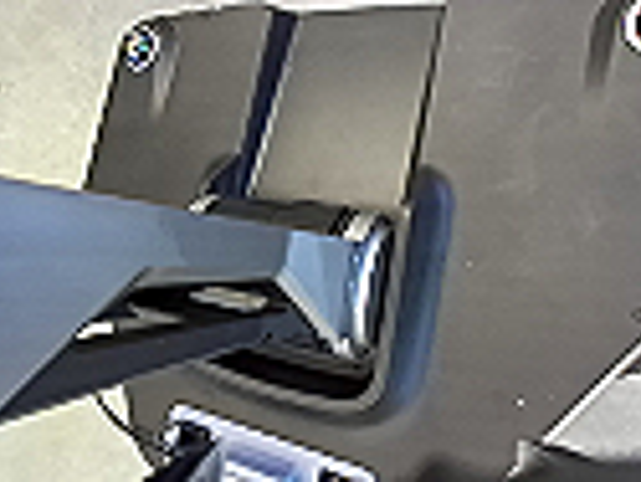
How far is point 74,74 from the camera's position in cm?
98.0

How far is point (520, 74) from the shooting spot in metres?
0.41

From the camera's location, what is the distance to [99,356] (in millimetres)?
172

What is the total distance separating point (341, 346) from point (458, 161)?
7.49 inches

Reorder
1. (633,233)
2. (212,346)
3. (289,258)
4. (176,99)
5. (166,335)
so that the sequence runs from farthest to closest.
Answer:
1. (176,99)
2. (633,233)
3. (289,258)
4. (212,346)
5. (166,335)

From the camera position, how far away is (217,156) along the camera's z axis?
512 millimetres

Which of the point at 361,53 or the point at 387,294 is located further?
the point at 361,53

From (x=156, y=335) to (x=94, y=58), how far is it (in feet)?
3.16

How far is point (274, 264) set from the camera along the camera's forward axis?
26.5cm

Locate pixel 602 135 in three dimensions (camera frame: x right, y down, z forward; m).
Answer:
(0.225, -0.084, 0.377)

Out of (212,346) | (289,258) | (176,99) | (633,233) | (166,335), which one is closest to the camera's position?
(166,335)

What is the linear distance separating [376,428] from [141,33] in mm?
524

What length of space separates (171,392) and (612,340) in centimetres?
40.7

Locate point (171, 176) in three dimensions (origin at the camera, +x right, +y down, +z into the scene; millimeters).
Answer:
(-172, -74, 530)

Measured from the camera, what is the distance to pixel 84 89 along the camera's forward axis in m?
0.97

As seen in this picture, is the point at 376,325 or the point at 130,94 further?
the point at 130,94

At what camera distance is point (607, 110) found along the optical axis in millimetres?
378

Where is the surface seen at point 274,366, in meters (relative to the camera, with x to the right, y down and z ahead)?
(-0.046, 0.124, 0.457)

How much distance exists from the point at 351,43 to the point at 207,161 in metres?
0.21

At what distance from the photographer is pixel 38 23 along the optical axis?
1028 mm

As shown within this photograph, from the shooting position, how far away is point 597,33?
389 millimetres

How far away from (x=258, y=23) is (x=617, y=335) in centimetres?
46.5

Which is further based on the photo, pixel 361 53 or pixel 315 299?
pixel 361 53
